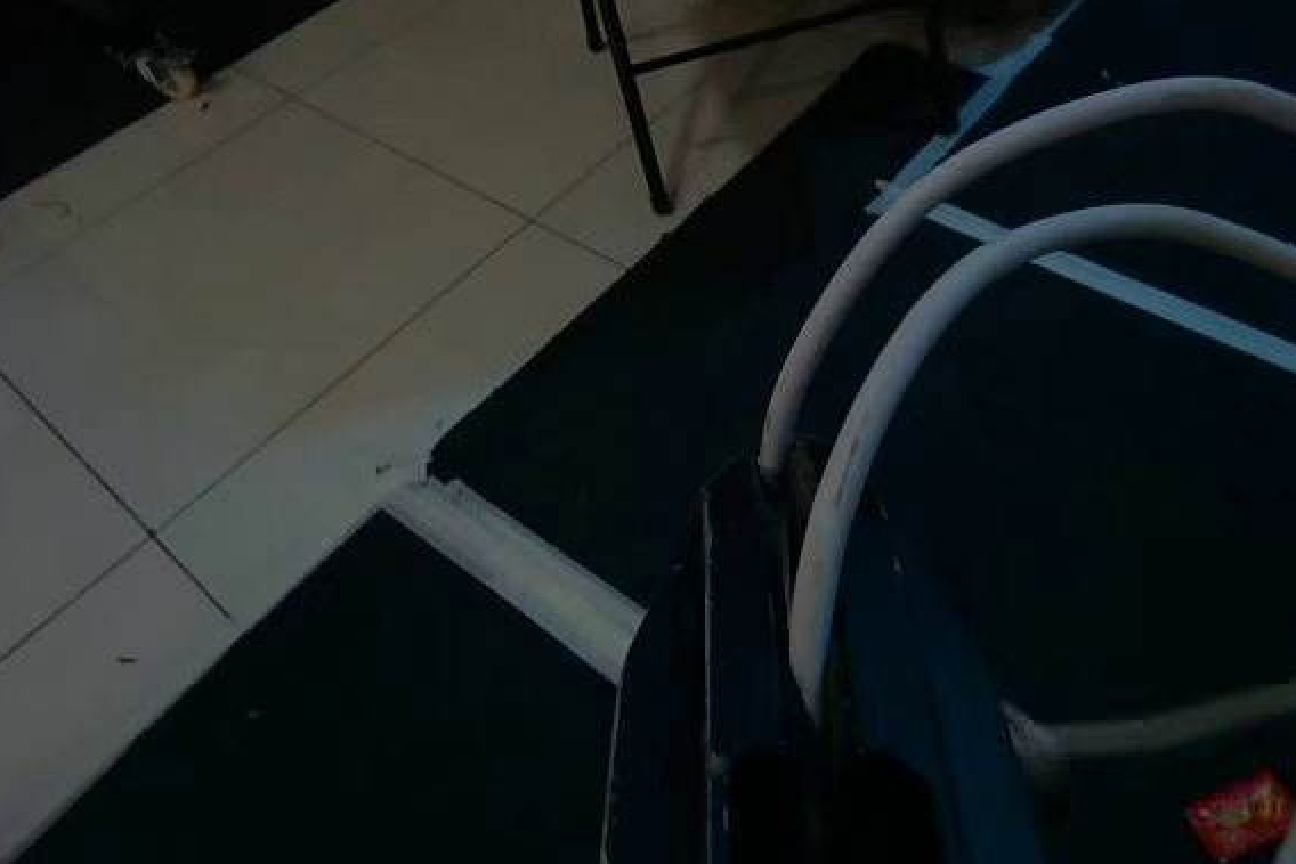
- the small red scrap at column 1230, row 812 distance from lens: 63.5 centimeters
